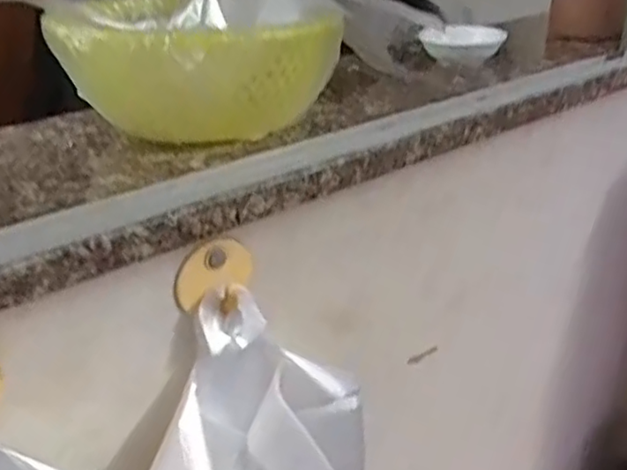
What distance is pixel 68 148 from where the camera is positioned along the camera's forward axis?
400 mm

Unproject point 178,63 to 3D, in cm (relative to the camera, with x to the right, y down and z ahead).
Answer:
(-6.8, -8.6, 33.4)

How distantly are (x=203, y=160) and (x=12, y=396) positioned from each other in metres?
0.160

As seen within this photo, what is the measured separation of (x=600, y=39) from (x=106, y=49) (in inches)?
19.63

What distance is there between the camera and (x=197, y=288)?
39.4cm

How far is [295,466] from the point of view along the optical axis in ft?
1.463

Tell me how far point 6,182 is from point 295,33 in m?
0.173

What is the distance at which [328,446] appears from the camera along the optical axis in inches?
19.73

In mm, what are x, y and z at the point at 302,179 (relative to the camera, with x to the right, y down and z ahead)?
(-6, -30, 359)

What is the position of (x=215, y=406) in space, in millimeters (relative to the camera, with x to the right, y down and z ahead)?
(-65, 114, 443)

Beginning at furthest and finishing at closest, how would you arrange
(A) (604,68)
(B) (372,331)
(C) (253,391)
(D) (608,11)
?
(B) (372,331)
(D) (608,11)
(A) (604,68)
(C) (253,391)

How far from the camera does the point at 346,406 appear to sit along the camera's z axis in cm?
48.8

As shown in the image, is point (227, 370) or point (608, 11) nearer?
point (227, 370)

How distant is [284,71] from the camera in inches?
14.66

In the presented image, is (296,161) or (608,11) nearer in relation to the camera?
(296,161)

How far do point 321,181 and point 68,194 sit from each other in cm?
13.3

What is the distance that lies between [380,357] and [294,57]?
446 millimetres

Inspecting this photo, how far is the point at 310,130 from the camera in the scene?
1.380 ft

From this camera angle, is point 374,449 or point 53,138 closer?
point 53,138

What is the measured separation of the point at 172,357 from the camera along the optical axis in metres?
0.403

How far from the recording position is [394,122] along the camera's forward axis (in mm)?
408

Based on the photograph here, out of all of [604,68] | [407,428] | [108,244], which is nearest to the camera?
[108,244]

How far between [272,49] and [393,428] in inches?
22.25
